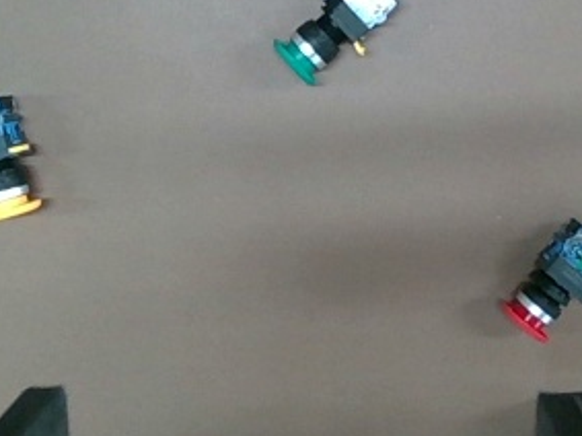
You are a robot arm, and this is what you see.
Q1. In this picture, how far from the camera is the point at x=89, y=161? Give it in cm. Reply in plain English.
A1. Roughly 55 centimeters from the viewpoint.

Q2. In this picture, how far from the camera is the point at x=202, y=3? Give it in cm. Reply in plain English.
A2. Roughly 51 centimeters from the viewpoint.

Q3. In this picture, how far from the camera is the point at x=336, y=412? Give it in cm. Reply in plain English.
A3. Roughly 58 centimeters from the viewpoint.

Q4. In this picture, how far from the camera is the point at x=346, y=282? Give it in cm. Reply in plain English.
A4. Roughly 55 centimeters from the viewpoint.

